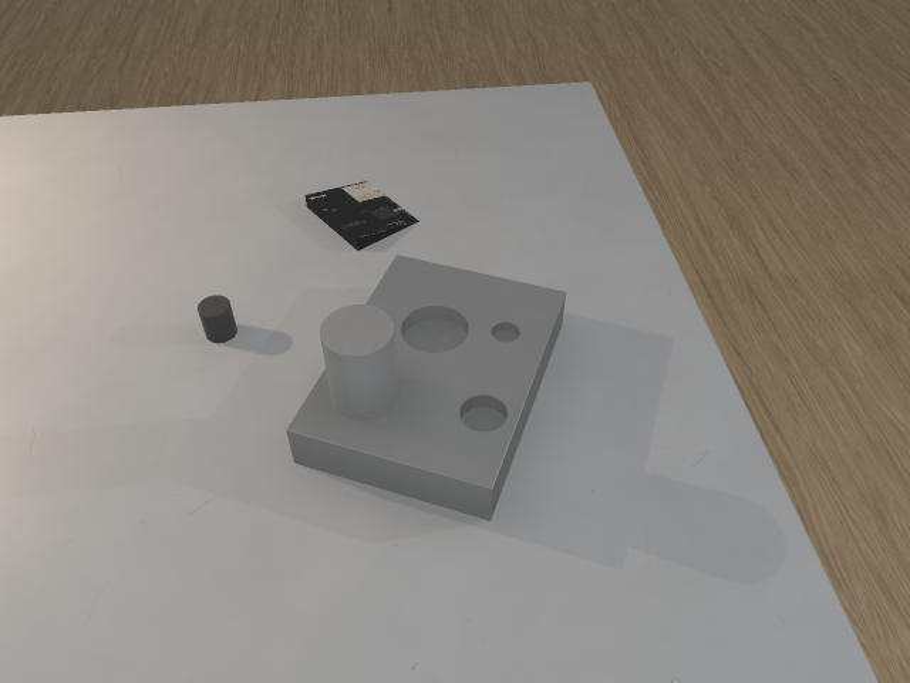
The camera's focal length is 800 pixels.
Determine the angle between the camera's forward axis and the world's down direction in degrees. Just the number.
45
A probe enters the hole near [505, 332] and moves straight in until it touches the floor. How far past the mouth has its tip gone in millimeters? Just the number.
8
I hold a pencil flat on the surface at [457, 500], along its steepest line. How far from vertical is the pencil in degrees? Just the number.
0
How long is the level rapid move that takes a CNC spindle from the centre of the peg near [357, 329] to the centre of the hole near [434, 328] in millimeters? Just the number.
78
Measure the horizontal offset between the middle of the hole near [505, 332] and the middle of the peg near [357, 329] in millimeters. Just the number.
114
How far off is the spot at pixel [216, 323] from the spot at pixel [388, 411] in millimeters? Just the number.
171
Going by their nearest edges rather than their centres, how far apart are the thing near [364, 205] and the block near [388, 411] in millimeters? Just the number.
63
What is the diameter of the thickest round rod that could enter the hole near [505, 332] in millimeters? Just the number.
21
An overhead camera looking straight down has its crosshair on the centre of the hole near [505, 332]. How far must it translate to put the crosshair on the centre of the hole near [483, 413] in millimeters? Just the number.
78
